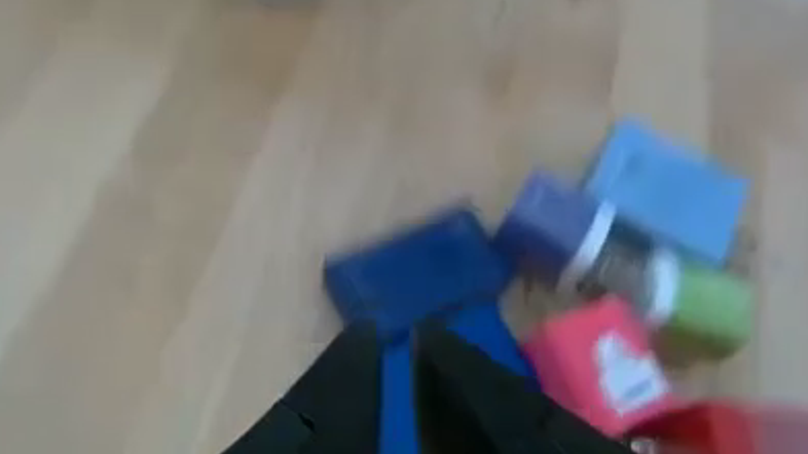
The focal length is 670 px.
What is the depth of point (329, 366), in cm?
8.6
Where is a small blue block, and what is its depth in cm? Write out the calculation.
Location: (671, 190)
Edge pixels: (598, 156), (736, 225)
Size in the image = sqrt((736 - 598)^2 + (225 - 156)^2) = 154 px
Physical size: about 5.8 cm
Depth = focal length * physical size / size in the image = 670 * 5.8 / 154 = 25.2 cm
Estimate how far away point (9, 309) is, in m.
0.23
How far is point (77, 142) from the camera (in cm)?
26.5
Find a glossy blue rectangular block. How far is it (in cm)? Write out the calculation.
Location: (424, 272)
Edge pixels: (340, 310), (490, 247)
Size in the image = sqrt((490 - 340)^2 + (310 - 247)^2) = 163 px
Physical size: about 6.1 cm
Depth = focal length * physical size / size in the image = 670 * 6.1 / 163 = 25.1 cm
